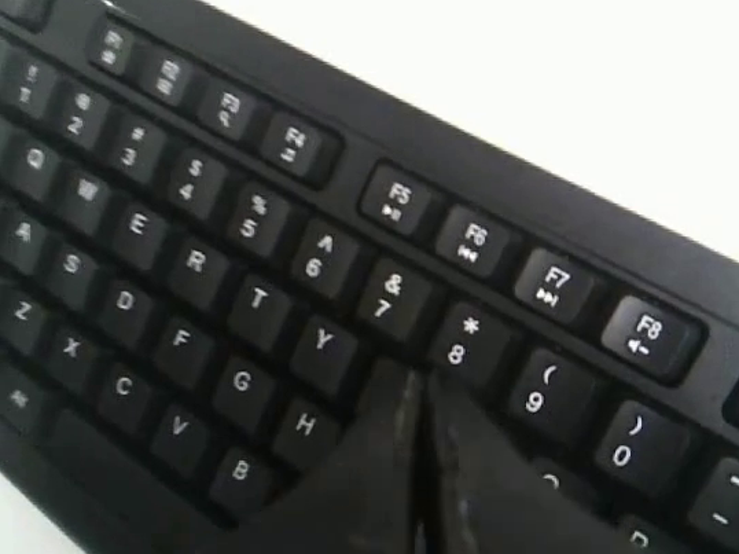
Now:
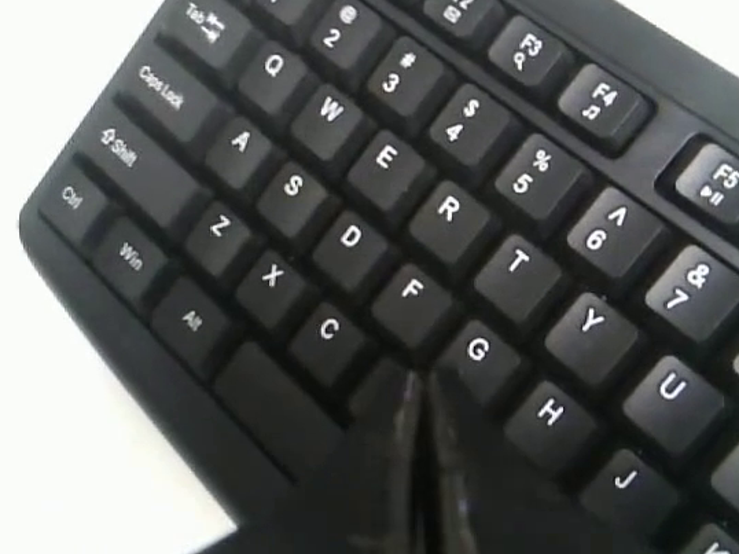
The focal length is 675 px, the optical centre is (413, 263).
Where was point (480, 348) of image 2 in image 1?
[239, 375]
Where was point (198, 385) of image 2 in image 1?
[38, 451]
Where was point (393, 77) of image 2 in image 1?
[128, 150]
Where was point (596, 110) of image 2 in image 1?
[288, 149]
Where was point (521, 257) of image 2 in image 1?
[256, 289]
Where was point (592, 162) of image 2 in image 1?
[300, 193]
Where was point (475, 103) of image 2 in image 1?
[196, 161]
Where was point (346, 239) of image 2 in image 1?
[120, 301]
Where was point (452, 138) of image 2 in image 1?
[184, 195]
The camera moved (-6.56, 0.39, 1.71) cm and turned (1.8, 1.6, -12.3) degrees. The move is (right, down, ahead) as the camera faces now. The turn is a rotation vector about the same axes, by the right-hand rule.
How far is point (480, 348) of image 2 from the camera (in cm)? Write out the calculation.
In image 1: (239, 375)
Lens distortion: small
Without the rotation = (239, 375) rotated by (-1.8, -1.6, 12.3) degrees = (196, 355)
Shift in x = 196 − 480 = -284 px
Pixels from centre = 196 − 413 = -217 px
Depth = (focal length × move right − pixels from centre × move ahead) / shift = (675 × (-6.56) − (-217) × 1.71) / (-284) = (-4428 − (-371.07)) / (-284) = -4056.93 / (-284) = 14.3 cm
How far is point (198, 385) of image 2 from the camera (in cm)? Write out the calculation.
In image 1: (38, 451)
Lens distortion: small
Without the rotation = (38, 451) rotated by (-1.8, -1.6, 12.3) degrees = (-25, 389)
Shift in x = -25 − 198 = -223 px
Pixels from centre = -25 − 413 = -438 px
Depth = (focal length × move right − pixels from centre × move ahead) / shift = (675 × (-6.56) − (-438) × 1.71) / (-223) = (-4428 − (-748.98)) / (-223) = -3679.02 / (-223) = 16.5 cm
